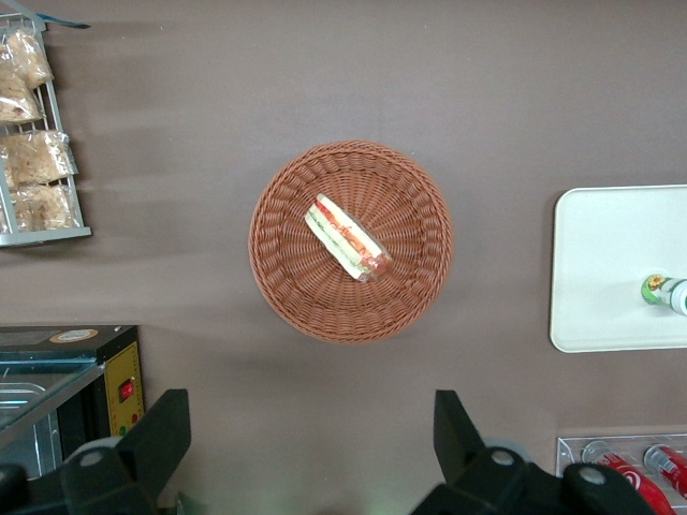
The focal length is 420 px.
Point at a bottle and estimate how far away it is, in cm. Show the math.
Location: (668, 292)
Endpoints: (663, 305), (668, 277)
Apparent size = sqrt((668 - 663)**2 + (305 - 277)**2) = 28 px
True size ~ 4.3 cm
Distance from the camera = focal length * true size / apparent size = 420 * 4.3 / 28 = 64.5 cm
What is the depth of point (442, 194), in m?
0.609
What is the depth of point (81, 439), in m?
0.548
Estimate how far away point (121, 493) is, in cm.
8.1
